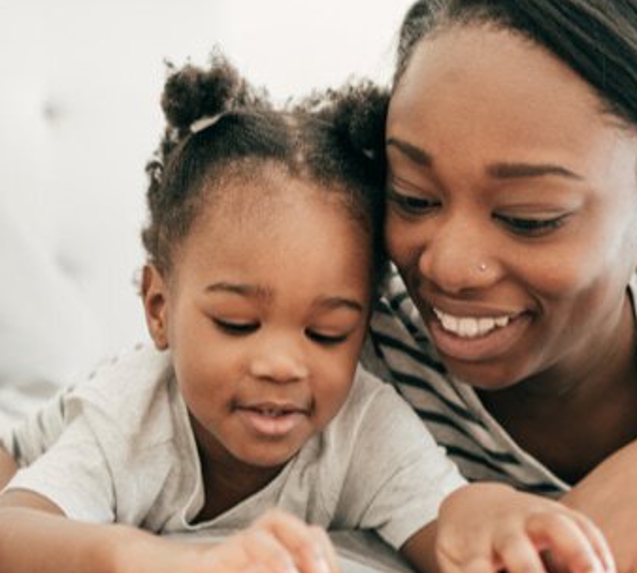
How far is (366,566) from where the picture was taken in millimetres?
956

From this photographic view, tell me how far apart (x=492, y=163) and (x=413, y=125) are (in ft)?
0.24

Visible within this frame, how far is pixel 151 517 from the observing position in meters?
1.15

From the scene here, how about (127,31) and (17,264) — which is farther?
(127,31)

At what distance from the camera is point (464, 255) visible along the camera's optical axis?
101 centimetres

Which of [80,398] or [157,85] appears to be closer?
[80,398]

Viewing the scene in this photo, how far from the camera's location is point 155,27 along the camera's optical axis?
2.31 meters

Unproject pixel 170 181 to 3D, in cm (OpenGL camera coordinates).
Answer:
(-12, 9, -122)

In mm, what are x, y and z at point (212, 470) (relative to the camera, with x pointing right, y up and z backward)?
(-88, -153, -1185)

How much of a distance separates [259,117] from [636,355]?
38 centimetres

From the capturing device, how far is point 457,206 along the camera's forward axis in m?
1.03

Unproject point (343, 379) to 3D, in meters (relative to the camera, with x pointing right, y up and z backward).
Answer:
(0.02, -0.07, -1.12)

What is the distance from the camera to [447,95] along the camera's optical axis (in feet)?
3.37

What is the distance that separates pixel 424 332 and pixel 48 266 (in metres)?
0.85

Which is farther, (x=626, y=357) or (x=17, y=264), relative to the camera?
(x=17, y=264)

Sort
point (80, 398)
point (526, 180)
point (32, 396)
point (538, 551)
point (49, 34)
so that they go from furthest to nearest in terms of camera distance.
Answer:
point (49, 34), point (32, 396), point (80, 398), point (526, 180), point (538, 551)

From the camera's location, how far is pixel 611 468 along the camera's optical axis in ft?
2.73

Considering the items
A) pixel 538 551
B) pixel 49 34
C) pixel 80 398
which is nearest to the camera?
pixel 538 551

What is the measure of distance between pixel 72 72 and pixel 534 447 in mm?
1219

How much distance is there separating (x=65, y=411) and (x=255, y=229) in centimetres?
26

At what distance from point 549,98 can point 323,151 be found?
8.8 inches

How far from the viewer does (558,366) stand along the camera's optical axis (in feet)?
3.87

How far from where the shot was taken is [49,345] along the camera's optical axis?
1844 mm
